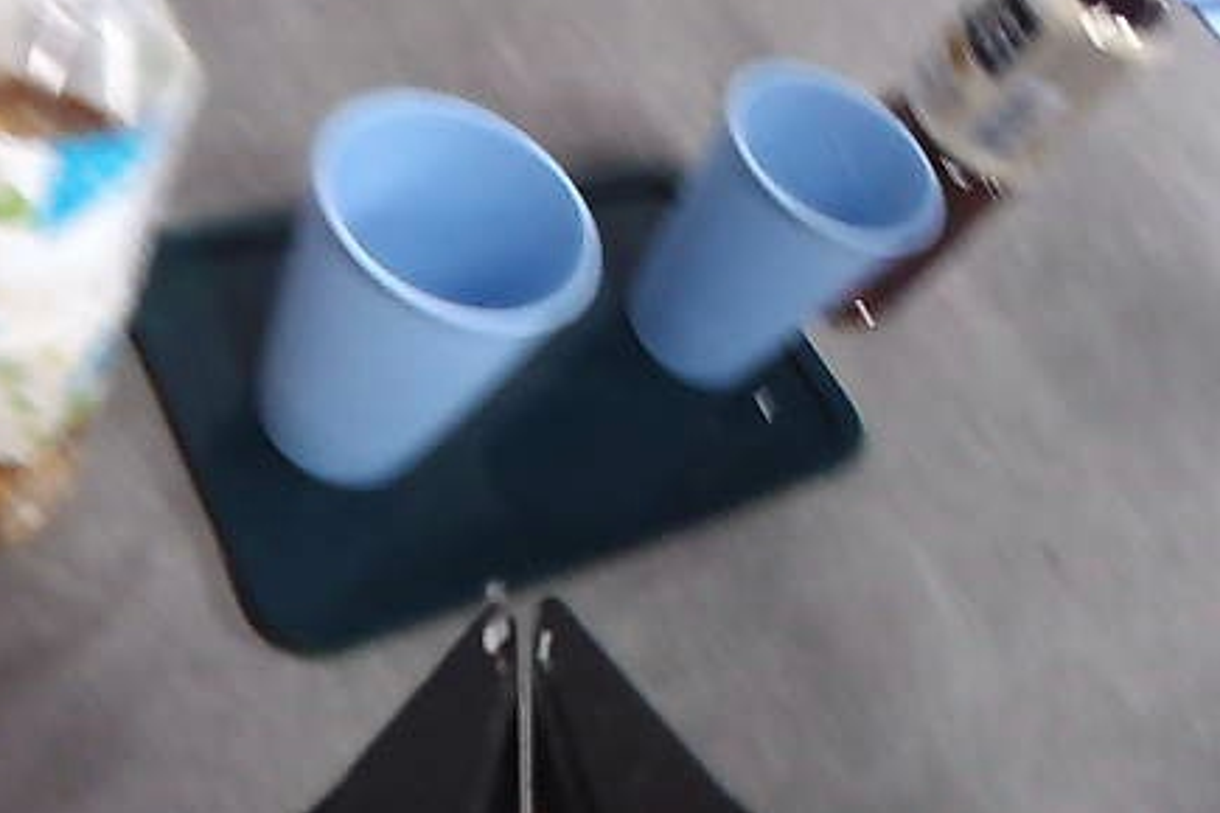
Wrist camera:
Question: Which is closer: the bottle @ (x=15, y=79), the blue cup @ (x=444, y=242)?
a) the blue cup
b) the bottle
Answer: b)

Question: How long is the blue cup @ (x=444, y=242)?
a) 115 millimetres
b) 53 millimetres
Answer: a)

Question: How far is the bottle @ (x=15, y=79) from the blue cup @ (x=444, y=242)?
a) 95 millimetres
b) 185 millimetres
Answer: b)

